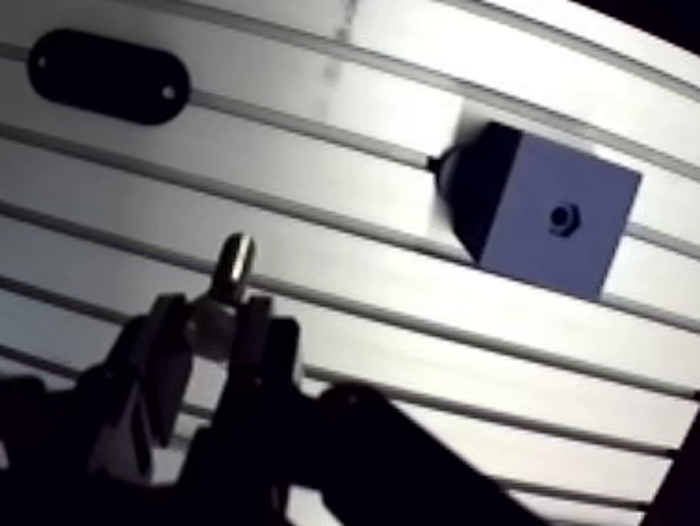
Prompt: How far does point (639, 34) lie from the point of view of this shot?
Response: I'd estimate 407 mm.

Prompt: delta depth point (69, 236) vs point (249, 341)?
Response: 280 mm more distance.

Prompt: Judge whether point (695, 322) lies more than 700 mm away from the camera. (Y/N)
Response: N

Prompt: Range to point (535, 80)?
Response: Looks like 413 mm.

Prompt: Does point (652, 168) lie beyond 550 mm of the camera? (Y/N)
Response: N

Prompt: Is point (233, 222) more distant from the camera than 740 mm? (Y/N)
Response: N

